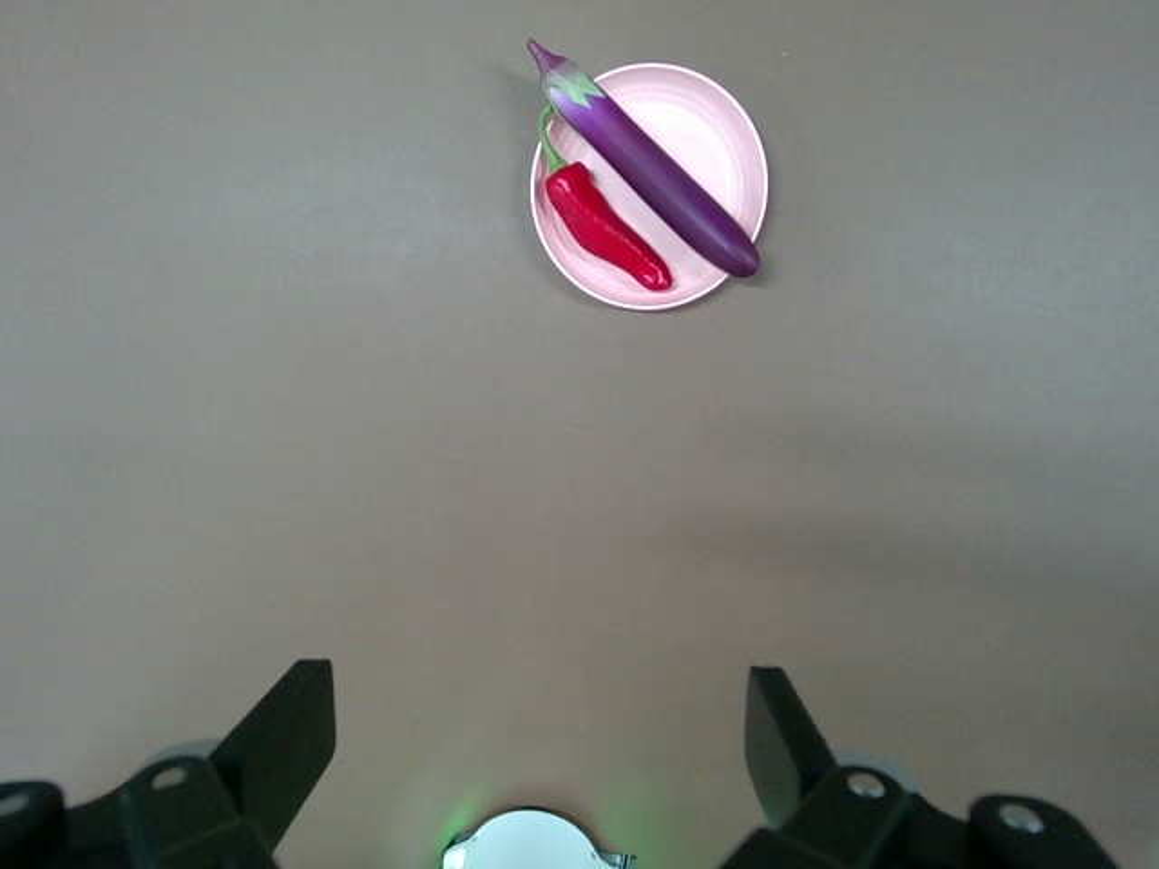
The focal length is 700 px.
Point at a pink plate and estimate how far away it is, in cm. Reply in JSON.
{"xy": [694, 118], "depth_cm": 59.3}
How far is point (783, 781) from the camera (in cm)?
12.2
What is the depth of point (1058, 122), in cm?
58.2
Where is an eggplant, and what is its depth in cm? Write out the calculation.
Pixel: (685, 207)
Endpoints: (531, 52), (753, 274)
Size in pixels = sqrt((753 - 531)^2 + (274 - 52)^2) = 314 px
True size ≈ 25.0 cm
Depth = focal length * true size / size in pixels = 700 * 25.0 / 314 = 55.7 cm
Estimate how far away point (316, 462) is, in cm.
66.8
